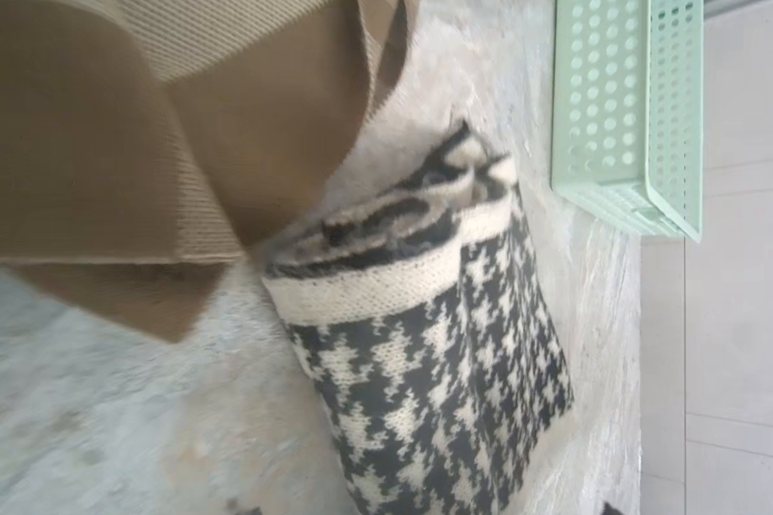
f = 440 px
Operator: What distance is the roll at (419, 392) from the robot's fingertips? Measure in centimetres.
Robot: About 7.0 centimetres.
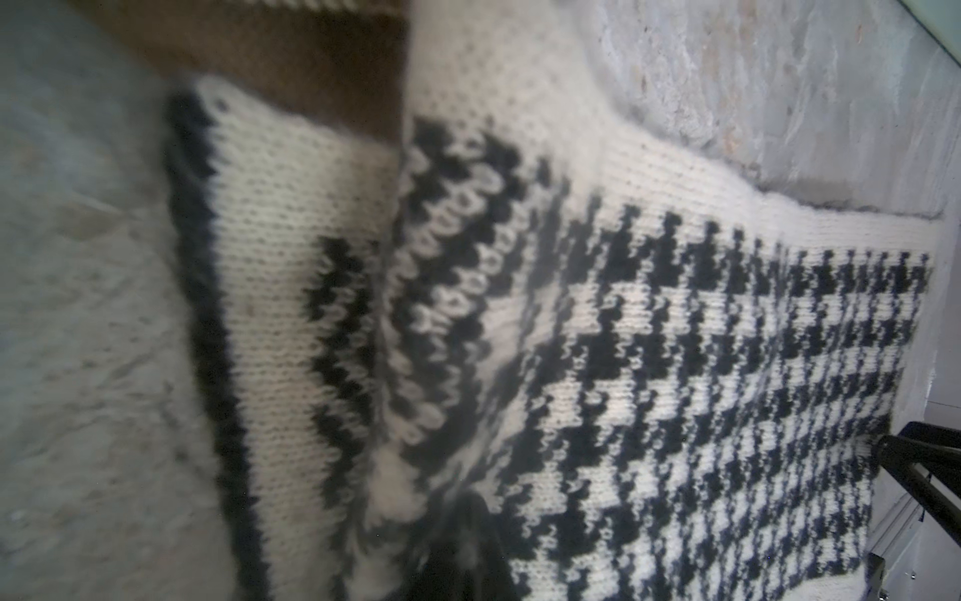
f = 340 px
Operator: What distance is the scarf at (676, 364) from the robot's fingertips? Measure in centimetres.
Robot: About 8.4 centimetres.
